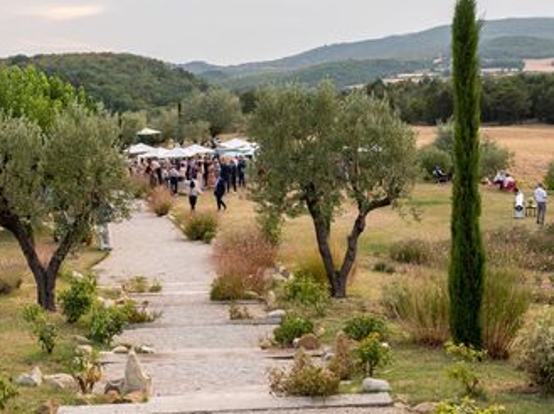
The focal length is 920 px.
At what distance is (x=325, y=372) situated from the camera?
9.61m

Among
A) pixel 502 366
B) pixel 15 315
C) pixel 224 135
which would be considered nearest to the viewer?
pixel 502 366

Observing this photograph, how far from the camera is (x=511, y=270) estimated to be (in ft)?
44.2

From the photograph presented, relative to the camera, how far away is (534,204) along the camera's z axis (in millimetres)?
33688

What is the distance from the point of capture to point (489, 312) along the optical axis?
1222 centimetres

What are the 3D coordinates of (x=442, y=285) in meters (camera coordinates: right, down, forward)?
(2.33, 1.10, 13.21)

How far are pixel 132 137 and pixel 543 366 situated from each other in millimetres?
49981

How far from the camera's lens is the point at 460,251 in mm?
11604

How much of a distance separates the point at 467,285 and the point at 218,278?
6.94m

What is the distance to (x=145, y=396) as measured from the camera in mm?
9729

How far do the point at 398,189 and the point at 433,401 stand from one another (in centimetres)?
752

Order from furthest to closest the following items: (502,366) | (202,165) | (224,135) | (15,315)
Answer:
(224,135) → (202,165) → (15,315) → (502,366)

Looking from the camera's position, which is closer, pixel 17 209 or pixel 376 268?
pixel 17 209

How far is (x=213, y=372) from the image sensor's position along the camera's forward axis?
11.5 m

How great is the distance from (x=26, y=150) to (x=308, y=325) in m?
5.92

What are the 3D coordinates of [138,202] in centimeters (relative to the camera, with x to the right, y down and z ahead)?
(-547, -16, 3601)

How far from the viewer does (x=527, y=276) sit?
20.4 metres

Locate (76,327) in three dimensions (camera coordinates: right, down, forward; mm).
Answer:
(-3158, 1898, 14353)

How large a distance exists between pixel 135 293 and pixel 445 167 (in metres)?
26.7

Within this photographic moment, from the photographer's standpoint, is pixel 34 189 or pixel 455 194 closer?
pixel 455 194

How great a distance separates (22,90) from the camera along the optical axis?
31039mm

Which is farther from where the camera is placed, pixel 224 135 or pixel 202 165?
pixel 224 135

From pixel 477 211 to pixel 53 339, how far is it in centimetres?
564
